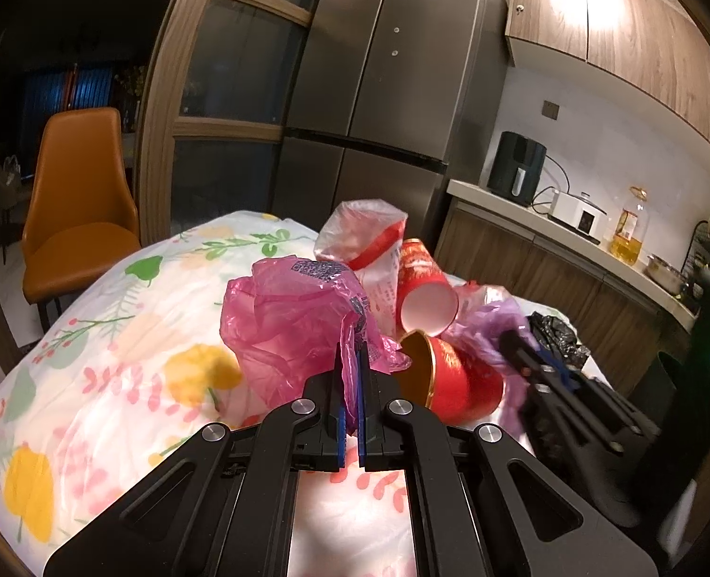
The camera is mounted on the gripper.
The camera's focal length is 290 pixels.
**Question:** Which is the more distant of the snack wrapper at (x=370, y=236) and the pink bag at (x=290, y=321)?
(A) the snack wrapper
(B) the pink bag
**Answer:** (A) the snack wrapper

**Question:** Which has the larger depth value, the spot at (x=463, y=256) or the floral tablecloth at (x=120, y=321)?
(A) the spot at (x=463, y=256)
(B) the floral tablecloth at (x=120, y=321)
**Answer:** (A) the spot at (x=463, y=256)

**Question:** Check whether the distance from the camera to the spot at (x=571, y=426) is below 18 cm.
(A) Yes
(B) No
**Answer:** (A) Yes

